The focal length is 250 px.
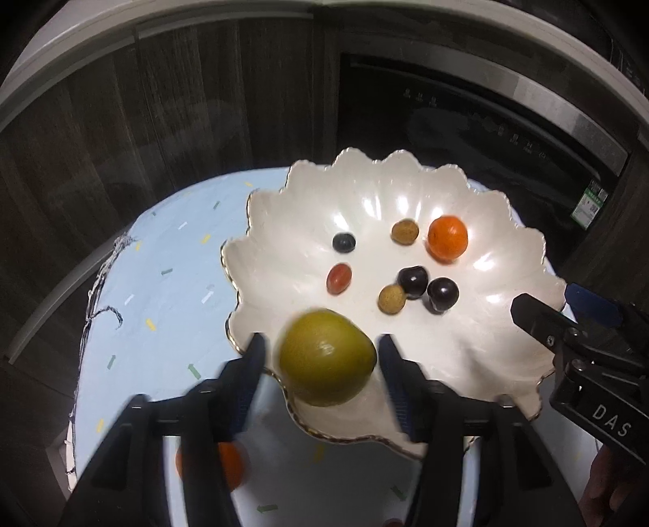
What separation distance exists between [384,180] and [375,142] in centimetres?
31.5

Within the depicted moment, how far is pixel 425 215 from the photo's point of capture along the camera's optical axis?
25.1cm

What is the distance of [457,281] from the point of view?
218 mm

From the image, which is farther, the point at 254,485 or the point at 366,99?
the point at 366,99

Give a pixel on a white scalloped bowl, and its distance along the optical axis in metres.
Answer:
(292, 227), 0.225 metres

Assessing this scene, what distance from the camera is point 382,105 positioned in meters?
0.413

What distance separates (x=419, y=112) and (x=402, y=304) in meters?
0.399

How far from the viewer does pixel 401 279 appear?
0.199 m

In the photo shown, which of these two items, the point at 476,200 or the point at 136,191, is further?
the point at 136,191

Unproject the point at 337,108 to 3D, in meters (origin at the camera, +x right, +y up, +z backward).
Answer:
(0.043, 0.402, -0.493)

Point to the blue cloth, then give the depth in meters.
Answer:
(162,292), 0.214 meters

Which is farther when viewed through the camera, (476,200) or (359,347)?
(476,200)

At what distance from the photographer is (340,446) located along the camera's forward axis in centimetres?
14.3

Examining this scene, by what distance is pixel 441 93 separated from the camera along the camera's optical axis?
0.310m

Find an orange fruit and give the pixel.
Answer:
[227, 466]

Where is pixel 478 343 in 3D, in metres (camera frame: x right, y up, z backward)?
(0.136, -0.056, -0.176)

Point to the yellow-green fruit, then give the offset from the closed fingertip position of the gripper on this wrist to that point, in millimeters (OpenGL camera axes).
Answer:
(327,357), offset (3, 6, 43)

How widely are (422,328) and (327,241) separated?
122mm

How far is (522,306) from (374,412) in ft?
0.347

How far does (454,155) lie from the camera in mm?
378

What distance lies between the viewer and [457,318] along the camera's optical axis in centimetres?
19.4
